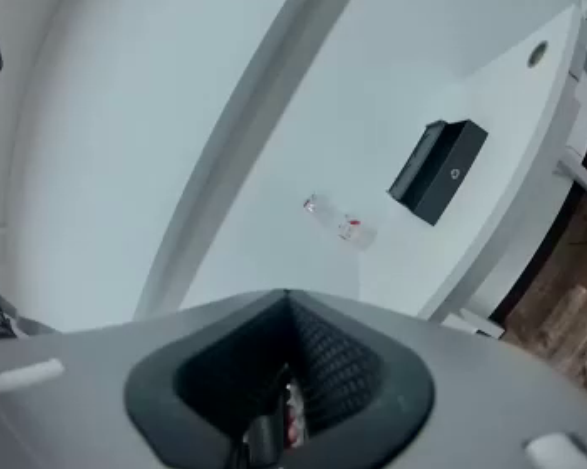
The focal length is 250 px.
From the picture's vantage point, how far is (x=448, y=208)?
477 millimetres

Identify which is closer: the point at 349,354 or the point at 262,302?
the point at 349,354

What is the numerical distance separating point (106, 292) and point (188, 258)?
546 millimetres

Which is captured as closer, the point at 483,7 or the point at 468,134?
the point at 468,134

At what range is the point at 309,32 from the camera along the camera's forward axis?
773mm

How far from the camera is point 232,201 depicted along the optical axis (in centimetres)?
104.0

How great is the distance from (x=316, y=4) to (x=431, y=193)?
87.3 cm

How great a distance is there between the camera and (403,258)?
58.0 centimetres

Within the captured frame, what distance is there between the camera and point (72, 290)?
1.319 m

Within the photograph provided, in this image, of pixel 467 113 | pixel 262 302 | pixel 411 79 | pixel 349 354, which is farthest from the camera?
pixel 411 79

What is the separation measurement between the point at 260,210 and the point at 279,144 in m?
0.275

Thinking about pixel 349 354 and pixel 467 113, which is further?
pixel 467 113

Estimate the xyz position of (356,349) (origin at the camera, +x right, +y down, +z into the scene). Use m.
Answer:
(0.019, 0.035, 0.076)

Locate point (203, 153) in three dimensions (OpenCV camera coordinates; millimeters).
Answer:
(-333, -289, 863)

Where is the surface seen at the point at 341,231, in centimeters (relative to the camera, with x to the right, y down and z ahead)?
(16.9, -0.6, 90.0)

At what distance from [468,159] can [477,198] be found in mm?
112

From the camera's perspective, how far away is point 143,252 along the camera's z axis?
3.434 ft

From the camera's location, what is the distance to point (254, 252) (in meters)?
1.081

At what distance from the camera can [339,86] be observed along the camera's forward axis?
2.680 feet

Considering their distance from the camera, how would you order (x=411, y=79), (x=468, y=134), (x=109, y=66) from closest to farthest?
(x=468, y=134), (x=411, y=79), (x=109, y=66)

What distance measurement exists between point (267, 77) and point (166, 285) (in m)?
1.116

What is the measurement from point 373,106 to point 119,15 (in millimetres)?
1274

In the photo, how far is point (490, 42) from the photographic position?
25.20 inches
